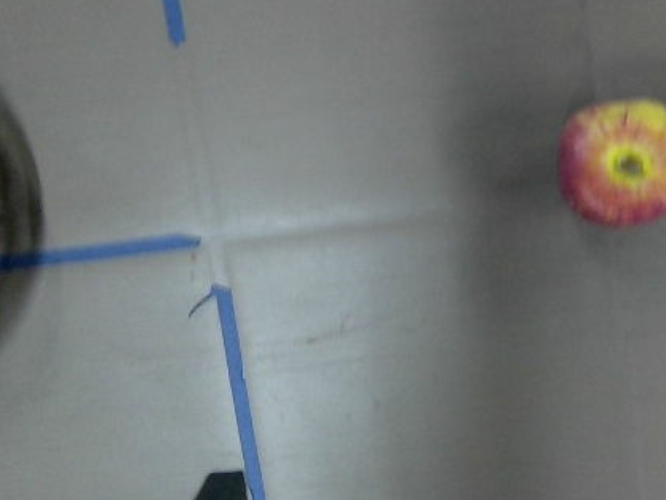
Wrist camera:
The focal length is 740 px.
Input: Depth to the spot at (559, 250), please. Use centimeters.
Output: approx. 42.9 centimeters
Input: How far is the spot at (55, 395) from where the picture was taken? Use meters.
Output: approx. 0.493 meters
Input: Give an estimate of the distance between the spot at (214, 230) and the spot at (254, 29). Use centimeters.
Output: approx. 12.2 centimeters
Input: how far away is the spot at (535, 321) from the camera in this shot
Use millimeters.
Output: approx. 437 millimeters
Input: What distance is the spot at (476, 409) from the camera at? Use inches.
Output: approx. 17.8 inches
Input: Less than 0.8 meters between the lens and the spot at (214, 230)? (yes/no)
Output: yes
